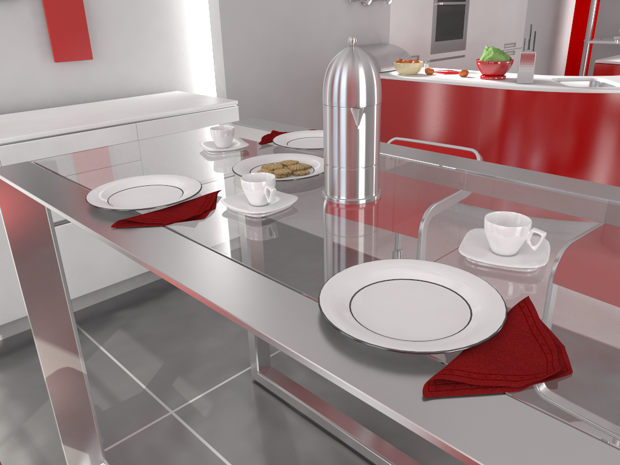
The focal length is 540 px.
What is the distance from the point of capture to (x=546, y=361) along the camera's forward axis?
1.75 ft

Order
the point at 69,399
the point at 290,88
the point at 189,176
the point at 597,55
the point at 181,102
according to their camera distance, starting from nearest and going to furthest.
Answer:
the point at 189,176 → the point at 69,399 → the point at 181,102 → the point at 290,88 → the point at 597,55

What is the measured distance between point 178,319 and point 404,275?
1983mm

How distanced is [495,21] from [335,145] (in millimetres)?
5230

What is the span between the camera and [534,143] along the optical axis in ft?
10.4

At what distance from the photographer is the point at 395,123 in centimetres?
380

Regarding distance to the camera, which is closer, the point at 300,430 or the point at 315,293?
the point at 315,293

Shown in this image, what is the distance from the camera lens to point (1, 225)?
222cm

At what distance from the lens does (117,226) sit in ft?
2.96

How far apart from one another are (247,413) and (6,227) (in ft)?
3.39

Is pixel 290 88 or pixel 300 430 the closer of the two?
pixel 300 430

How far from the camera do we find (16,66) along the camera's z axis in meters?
2.71

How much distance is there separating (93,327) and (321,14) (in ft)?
8.51

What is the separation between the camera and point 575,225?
0.86 meters

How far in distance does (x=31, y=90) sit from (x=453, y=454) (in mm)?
2970

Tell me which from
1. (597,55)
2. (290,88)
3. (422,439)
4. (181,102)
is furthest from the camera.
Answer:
(597,55)

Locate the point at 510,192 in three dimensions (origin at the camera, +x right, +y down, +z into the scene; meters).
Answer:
(0.38, -0.08, 1.02)

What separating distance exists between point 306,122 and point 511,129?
1445mm

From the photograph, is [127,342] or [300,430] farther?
[127,342]

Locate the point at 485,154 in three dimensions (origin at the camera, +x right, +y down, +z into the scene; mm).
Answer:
(1101, -493, 3373)

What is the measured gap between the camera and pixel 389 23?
4.30m

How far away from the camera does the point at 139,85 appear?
319 centimetres

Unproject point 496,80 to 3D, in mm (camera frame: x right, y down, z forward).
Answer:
(1182, -963, 3397)
